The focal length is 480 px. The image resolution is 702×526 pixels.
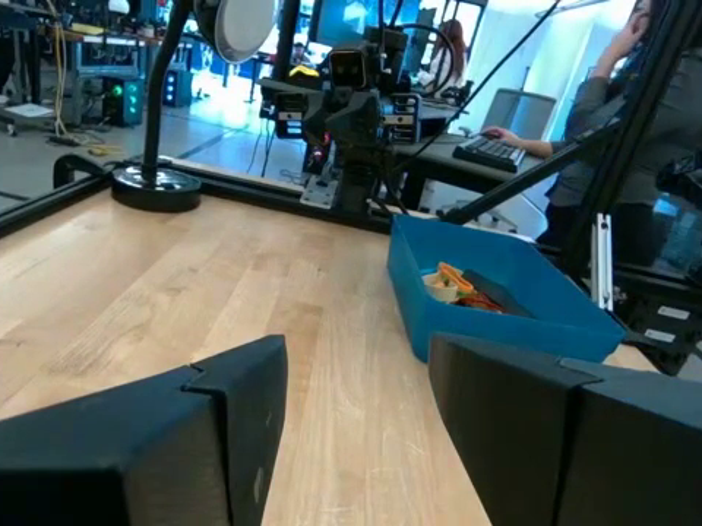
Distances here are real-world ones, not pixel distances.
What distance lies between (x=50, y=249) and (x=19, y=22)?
4.30 m

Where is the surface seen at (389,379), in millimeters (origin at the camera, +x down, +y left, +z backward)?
(99, -32, -406)

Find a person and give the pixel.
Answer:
[614, 88]

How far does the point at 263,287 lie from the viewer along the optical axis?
0.50 meters

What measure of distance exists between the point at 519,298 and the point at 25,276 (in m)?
0.56

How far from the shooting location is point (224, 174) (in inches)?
32.51

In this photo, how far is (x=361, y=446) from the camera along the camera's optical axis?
1.069 feet

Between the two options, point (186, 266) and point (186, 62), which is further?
point (186, 62)

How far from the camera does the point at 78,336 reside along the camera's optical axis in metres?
0.35

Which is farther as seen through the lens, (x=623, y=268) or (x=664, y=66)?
(x=623, y=268)

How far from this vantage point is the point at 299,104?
23.46 inches

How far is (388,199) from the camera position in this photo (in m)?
0.86

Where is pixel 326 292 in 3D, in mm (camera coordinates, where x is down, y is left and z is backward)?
(33, 28, -527)

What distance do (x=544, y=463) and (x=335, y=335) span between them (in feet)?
1.26

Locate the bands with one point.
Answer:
(461, 285)

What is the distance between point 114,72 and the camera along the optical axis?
447.9 centimetres

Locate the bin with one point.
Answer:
(505,313)

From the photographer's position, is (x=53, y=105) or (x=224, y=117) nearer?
(x=53, y=105)

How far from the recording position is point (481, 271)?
66.5 cm

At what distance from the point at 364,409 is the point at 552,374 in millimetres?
307
